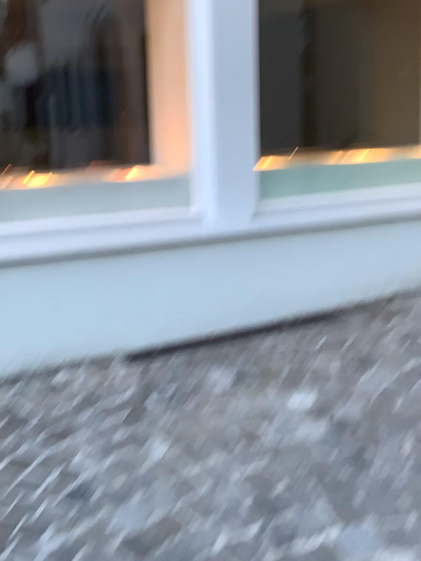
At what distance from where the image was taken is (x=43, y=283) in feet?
9.58

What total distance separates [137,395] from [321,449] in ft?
2.52

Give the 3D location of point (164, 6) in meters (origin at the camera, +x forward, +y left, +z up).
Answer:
(3.19, 0.20, 1.24)

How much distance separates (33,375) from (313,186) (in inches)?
59.4

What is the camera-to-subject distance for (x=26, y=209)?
287 cm

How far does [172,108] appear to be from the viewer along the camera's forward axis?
10.9ft

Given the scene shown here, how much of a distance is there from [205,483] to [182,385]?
0.70m

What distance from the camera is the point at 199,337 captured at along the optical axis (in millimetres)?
3226

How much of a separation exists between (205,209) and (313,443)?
1264mm

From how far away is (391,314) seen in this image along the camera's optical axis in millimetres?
3199

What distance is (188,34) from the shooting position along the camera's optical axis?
312cm

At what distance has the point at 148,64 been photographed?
3.24 m

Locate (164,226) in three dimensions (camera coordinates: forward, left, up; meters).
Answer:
(3.11, 0.20, 0.23)

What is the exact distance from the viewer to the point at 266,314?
3307 millimetres

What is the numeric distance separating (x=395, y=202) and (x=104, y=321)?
1.52m

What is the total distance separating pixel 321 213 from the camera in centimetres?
343

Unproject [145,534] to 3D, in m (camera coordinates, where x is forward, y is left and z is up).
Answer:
(1.99, 0.18, -0.68)

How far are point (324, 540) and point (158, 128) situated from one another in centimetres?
203
